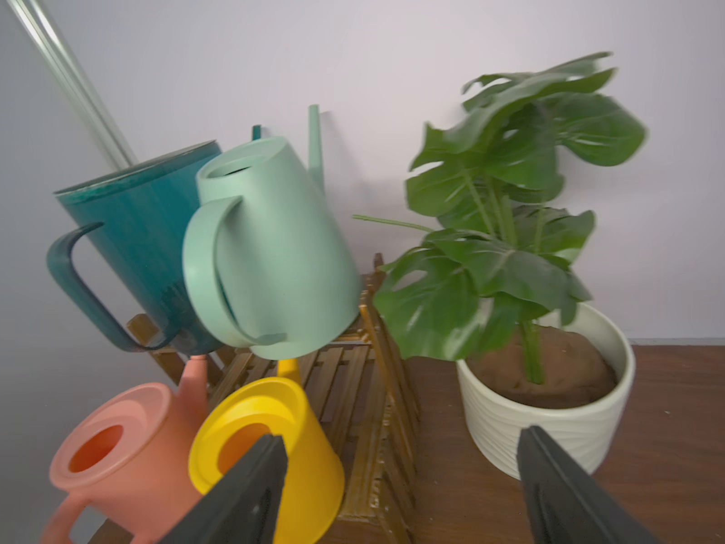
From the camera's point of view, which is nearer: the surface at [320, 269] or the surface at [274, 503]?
the surface at [274, 503]
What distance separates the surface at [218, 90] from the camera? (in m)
~0.510 m
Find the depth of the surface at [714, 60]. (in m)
~0.307 m
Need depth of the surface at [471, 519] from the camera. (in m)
~0.383 m
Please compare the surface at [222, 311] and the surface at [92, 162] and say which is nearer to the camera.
the surface at [222, 311]
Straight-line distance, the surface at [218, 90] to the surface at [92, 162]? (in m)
~0.298 m
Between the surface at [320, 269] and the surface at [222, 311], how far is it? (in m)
~0.088 m
